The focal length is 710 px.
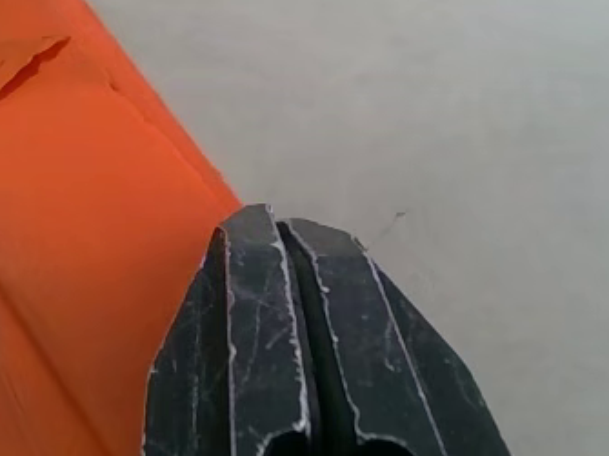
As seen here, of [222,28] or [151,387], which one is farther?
[222,28]

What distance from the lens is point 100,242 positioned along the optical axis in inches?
4.07

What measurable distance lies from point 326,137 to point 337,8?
0.109ft

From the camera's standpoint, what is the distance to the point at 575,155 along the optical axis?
125mm

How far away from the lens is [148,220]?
0.106m

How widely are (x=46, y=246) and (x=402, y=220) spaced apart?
0.055 m

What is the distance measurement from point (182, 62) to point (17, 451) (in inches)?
2.79

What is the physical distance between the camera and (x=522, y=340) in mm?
105

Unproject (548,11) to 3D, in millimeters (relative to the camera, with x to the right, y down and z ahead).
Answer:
(49, -44, 145)

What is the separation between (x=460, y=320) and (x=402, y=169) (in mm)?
27

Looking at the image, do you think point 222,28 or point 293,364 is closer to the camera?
point 293,364

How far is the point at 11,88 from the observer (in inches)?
4.70

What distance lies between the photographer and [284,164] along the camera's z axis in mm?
118

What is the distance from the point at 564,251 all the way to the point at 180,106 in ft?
0.216

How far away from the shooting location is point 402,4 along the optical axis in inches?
5.61

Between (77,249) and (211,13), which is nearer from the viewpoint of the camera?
(77,249)

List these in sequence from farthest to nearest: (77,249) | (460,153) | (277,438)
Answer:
1. (460,153)
2. (77,249)
3. (277,438)

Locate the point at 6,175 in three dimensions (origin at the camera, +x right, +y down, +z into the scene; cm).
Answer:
(-4.7, -0.8, 10.8)

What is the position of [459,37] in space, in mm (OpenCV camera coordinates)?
(30, -37, 138)

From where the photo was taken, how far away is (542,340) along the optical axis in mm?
106

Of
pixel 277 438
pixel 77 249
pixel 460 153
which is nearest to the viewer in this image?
pixel 277 438

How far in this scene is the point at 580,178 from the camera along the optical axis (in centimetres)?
12.2
